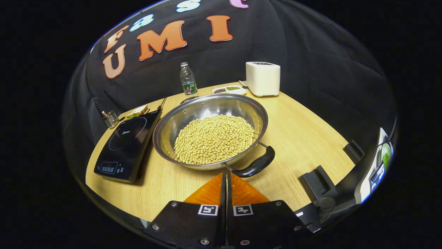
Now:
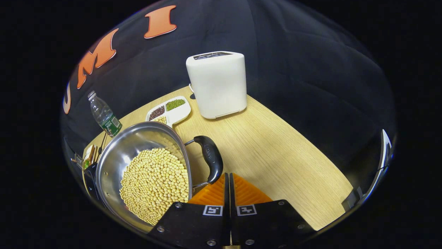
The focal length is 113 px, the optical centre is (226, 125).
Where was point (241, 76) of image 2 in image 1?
[277, 76]
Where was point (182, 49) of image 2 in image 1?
[236, 55]
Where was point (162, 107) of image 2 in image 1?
[223, 89]
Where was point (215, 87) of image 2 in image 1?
[265, 79]
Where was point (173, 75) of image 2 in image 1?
[228, 73]
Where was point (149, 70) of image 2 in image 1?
[211, 65]
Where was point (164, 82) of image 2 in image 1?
[220, 76]
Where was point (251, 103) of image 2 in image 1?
[282, 94]
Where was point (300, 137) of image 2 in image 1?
[305, 109]
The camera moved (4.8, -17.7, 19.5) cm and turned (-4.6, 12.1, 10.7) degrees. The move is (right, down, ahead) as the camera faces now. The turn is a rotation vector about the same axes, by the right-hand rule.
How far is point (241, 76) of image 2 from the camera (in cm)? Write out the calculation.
Same point in image 1: (277, 76)
Lens distortion: too large to triangulate
Estimated depth ≈ 20.8 cm
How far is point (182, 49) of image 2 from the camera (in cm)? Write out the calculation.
Same point in image 1: (236, 55)
Lens distortion: too large to triangulate
Estimated depth ≈ 40.4 cm
